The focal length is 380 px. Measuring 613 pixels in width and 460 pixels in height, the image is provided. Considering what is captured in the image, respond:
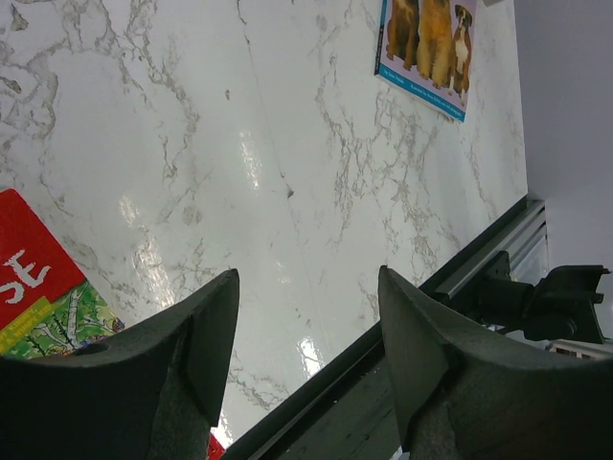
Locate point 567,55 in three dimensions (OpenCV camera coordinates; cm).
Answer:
(41.0, -28.3, 59.6)

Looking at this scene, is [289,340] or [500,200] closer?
[289,340]

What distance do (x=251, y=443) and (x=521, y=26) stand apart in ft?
2.349

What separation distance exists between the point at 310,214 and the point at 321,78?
11.3cm

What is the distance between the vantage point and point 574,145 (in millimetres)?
639

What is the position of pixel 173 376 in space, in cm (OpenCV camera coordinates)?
(-2.9, 3.0, 7.9)

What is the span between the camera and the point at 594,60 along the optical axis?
577 millimetres

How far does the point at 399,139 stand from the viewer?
39.0cm

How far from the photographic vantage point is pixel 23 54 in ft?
0.591

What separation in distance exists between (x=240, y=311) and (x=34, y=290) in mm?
131

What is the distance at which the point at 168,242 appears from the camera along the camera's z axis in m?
0.233

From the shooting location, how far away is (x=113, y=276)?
0.213m

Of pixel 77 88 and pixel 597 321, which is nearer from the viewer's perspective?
pixel 77 88

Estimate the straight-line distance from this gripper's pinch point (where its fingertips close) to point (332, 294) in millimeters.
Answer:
191

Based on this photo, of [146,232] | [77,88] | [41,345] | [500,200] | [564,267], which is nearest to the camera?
[41,345]

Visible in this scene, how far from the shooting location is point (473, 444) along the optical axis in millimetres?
67

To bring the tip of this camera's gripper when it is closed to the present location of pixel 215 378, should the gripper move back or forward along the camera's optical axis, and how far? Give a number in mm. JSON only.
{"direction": "back", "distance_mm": 37}

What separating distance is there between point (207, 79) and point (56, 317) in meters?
0.165

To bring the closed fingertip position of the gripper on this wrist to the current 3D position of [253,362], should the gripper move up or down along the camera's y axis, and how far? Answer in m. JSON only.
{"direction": "down", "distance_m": 0.080}

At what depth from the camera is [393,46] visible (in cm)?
36.5

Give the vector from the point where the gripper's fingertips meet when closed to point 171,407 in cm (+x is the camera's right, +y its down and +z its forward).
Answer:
(-2.7, 1.8, -7.2)

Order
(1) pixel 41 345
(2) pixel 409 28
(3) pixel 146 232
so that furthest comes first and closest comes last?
(2) pixel 409 28
(3) pixel 146 232
(1) pixel 41 345

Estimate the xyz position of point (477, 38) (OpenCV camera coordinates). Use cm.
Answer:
(22.0, -25.6, 49.4)

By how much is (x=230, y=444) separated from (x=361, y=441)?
6.10 inches

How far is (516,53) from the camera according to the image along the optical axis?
0.585 metres

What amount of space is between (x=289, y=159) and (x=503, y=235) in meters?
0.445

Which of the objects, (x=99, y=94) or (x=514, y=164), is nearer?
(x=99, y=94)
